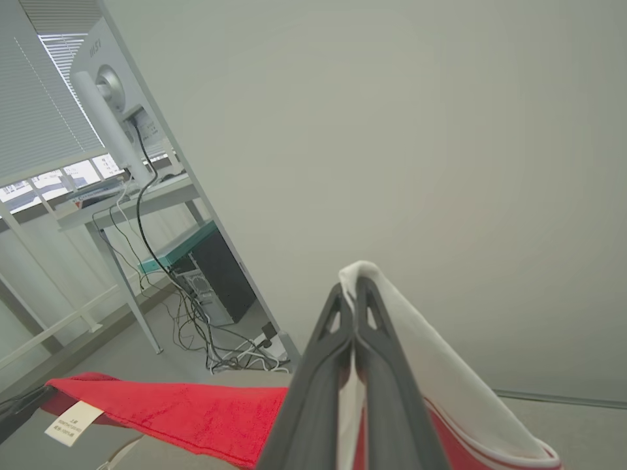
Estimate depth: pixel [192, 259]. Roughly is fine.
Roughly 49 inches.

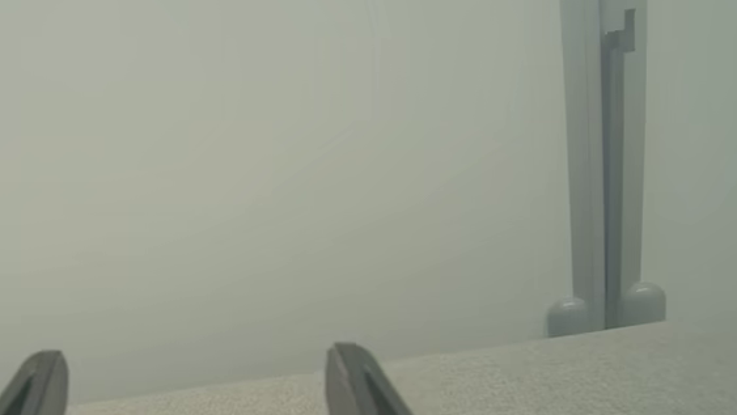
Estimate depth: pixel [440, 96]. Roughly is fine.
Roughly 25 inches.

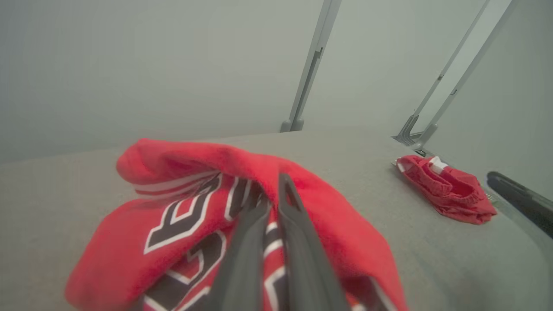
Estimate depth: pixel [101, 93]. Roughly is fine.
Roughly 18 inches.

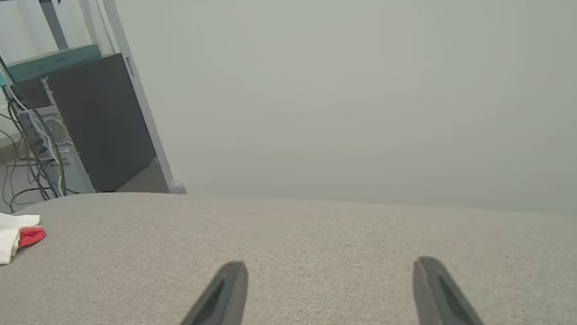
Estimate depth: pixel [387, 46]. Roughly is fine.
Roughly 24 inches.

